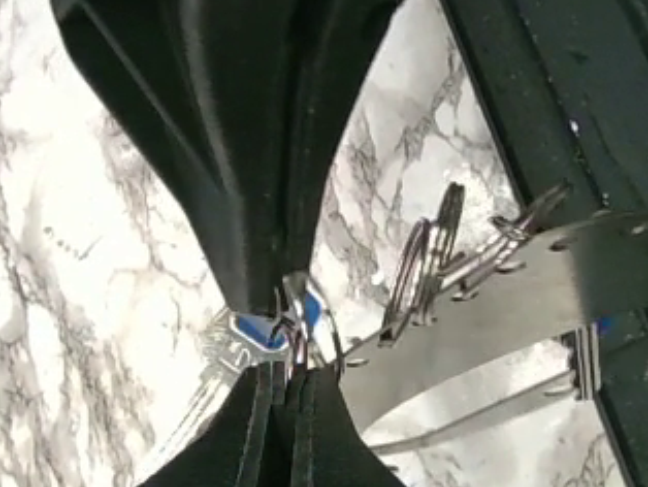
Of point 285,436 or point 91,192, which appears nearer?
point 285,436

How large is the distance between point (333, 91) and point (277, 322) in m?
0.066

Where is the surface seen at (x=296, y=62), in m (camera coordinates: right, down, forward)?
(-0.005, -0.032, 0.146)

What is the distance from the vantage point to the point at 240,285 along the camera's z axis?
184mm

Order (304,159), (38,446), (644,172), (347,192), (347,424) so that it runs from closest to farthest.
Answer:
(347,424) → (304,159) → (644,172) → (347,192) → (38,446)

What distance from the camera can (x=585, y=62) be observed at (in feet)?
1.171

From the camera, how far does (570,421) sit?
0.319m

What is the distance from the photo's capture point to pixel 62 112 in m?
0.525

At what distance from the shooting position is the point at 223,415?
119 millimetres

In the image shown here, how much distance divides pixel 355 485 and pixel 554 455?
0.252 metres

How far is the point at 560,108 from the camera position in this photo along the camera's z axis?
0.360 metres

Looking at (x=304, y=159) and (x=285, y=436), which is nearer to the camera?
(x=285, y=436)

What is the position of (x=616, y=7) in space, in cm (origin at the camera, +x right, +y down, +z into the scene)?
(12.7, -10.2, 35.5)

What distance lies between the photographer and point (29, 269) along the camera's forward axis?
50.5cm

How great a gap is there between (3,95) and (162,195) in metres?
0.179

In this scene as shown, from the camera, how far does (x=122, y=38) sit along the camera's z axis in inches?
6.41

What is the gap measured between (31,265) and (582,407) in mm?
345
